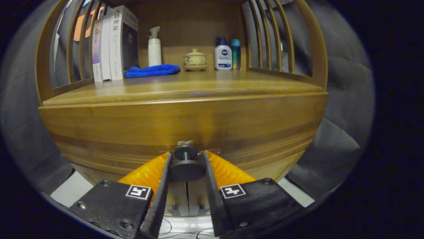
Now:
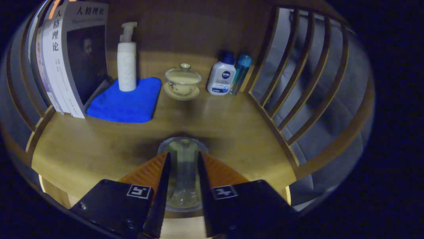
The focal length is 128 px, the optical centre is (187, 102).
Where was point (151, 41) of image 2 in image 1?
[169, 40]
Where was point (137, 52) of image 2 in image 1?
[161, 46]
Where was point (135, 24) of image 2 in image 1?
[158, 27]
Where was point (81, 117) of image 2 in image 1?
[120, 78]
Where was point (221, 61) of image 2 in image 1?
[218, 45]
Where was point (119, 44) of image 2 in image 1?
[149, 40]
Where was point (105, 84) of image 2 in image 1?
hidden
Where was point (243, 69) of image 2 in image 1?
[236, 48]
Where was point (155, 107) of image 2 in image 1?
[178, 72]
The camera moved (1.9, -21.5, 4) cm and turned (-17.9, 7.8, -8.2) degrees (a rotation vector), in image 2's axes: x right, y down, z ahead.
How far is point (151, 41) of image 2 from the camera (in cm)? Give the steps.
Match in image 1: (169, 40)
Lens distortion: too large to triangulate
Estimated depth ~ 25.4 cm
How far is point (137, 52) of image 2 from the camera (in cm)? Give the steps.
Match in image 1: (161, 46)
Lens distortion: too large to triangulate
Estimated depth ~ 26.8 cm
